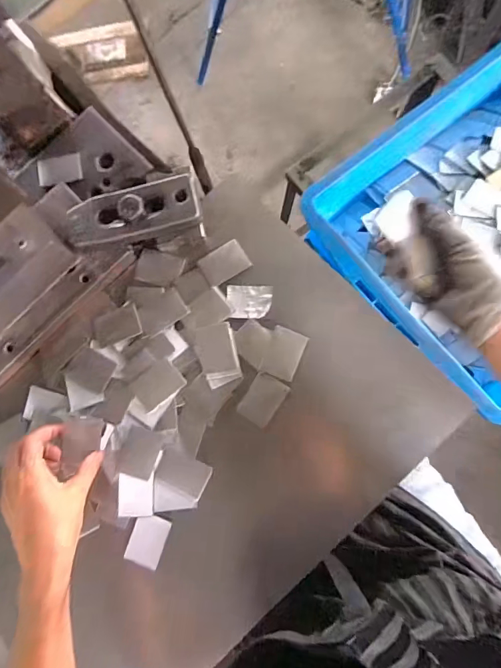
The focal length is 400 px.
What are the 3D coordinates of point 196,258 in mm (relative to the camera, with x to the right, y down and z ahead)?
(-58, -81, 434)

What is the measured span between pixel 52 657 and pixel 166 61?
1.57 meters

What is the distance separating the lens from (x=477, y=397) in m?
0.44

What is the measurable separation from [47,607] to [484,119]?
2.509 feet

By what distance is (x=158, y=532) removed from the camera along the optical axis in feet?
1.30

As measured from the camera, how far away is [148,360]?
1.354ft

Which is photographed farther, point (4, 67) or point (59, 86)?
point (59, 86)

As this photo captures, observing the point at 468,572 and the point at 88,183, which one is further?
the point at 88,183

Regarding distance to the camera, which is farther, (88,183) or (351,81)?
(351,81)

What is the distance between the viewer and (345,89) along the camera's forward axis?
1.29 meters

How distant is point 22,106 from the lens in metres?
0.43

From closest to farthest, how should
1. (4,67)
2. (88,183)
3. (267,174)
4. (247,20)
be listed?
1. (4,67)
2. (88,183)
3. (267,174)
4. (247,20)

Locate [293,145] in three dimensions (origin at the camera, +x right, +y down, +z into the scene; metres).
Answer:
(0.134, -0.593, 1.267)

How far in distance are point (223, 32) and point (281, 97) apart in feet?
1.16

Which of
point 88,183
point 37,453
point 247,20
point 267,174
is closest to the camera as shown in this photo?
point 37,453

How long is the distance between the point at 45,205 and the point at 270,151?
0.99 m

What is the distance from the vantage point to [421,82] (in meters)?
0.68

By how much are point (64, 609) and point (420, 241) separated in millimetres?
419

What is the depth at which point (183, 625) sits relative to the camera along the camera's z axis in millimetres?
516

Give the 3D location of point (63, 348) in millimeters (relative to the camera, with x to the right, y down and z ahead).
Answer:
(-200, 16, 432)

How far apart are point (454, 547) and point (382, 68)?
1398mm

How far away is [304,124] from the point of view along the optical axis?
128.4 cm

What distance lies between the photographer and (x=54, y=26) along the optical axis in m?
1.62
